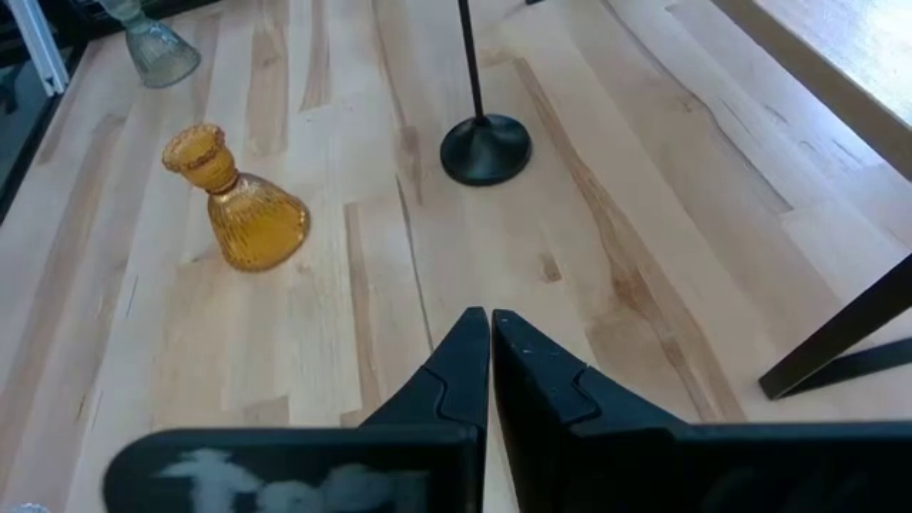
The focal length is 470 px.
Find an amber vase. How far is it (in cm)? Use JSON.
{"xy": [258, 215], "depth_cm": 31.3}
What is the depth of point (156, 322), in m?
0.320
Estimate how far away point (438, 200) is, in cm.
33.3
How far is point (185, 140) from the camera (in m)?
0.277
